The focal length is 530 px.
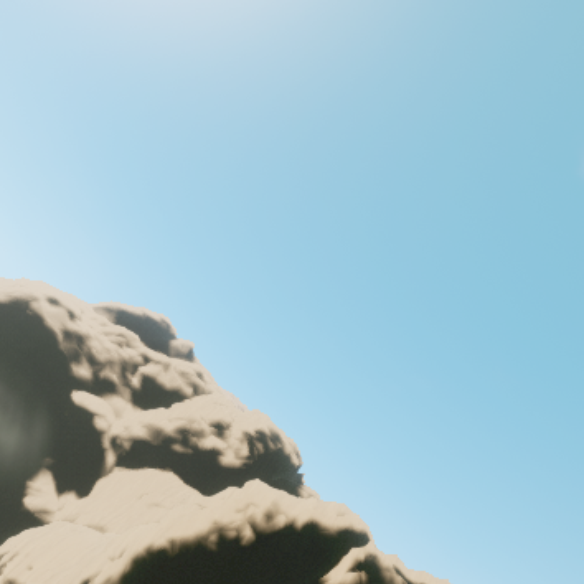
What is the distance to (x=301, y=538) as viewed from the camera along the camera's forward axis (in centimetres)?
3638

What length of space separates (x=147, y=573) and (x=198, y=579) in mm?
3168

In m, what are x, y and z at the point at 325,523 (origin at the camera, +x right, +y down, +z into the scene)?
(2.01, 14.92, 37.48)

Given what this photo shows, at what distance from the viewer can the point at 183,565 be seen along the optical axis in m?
34.7

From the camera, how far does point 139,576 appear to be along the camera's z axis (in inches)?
1363

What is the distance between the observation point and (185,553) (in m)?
35.1

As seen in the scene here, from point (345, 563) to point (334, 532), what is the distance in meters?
2.13

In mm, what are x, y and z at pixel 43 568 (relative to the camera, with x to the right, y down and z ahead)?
(-21995, 23700, 48718)

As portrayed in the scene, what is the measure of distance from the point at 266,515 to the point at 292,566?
11.2ft

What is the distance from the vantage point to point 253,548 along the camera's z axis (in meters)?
35.6

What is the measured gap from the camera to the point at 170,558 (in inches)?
1364

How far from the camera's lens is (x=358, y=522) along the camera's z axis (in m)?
38.8

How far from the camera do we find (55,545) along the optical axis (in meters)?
52.7

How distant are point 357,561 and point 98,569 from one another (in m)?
16.9

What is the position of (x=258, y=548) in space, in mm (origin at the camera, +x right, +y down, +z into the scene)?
(-2346, 15788, 35706)

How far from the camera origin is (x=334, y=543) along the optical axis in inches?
1461
